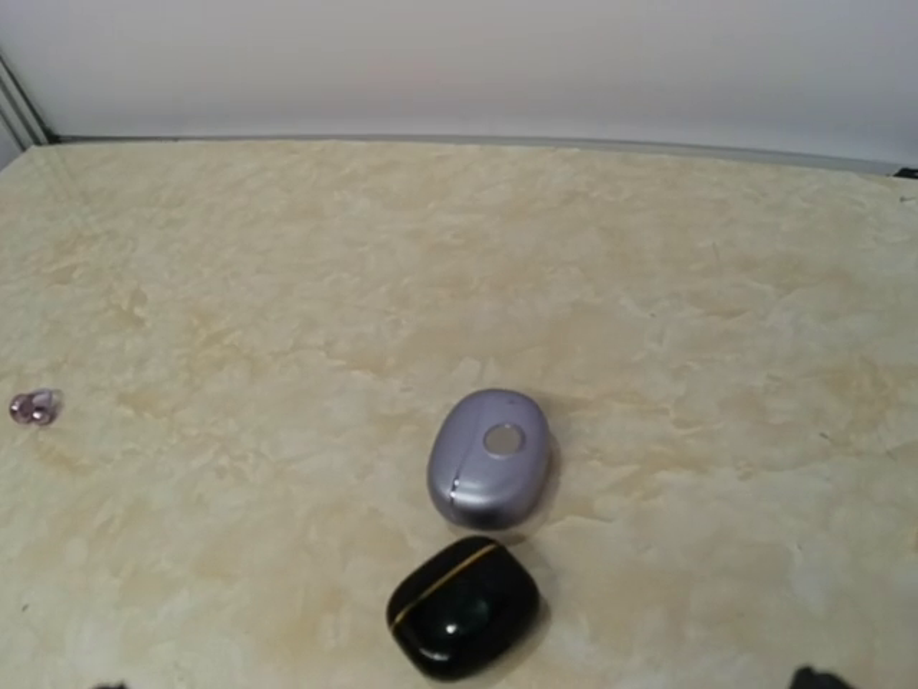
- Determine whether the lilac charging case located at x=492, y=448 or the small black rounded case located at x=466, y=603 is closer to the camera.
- The small black rounded case.
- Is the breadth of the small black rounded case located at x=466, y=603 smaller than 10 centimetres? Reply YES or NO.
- YES.
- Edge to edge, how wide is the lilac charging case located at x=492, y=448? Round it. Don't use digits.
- Five centimetres.
